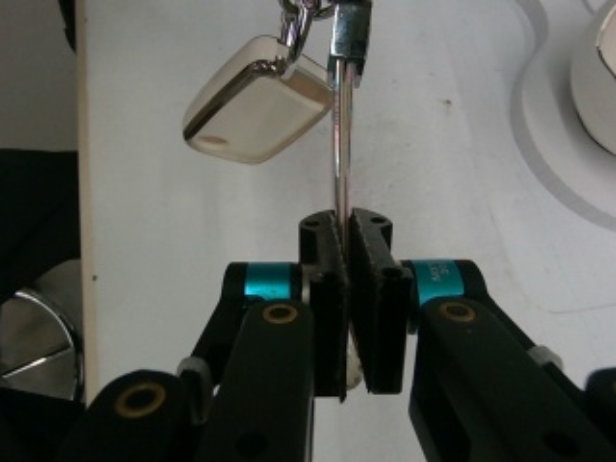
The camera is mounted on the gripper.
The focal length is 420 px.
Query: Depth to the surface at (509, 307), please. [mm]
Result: Somewhere near 272 millimetres.
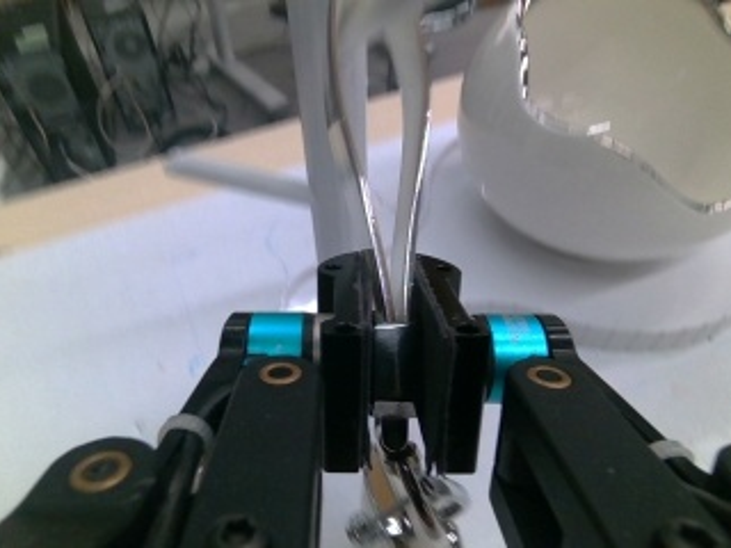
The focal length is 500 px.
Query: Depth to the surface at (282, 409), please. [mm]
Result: Somewhere near 61 millimetres.
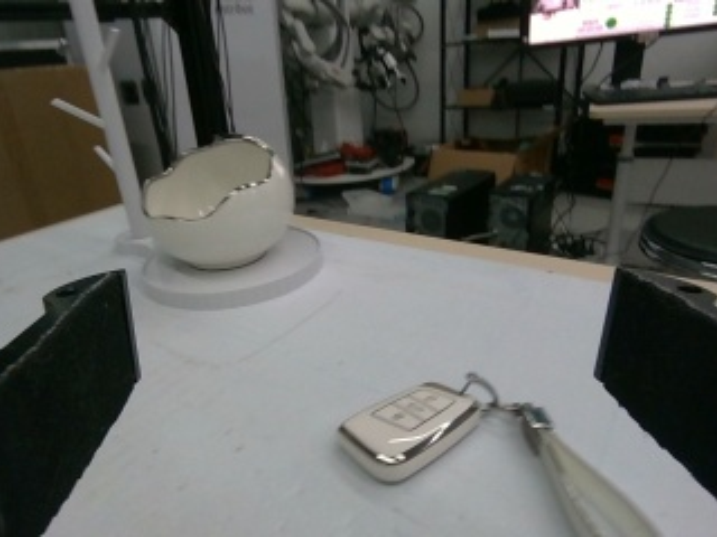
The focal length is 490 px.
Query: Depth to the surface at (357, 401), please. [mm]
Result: Somewhere near 272 millimetres.
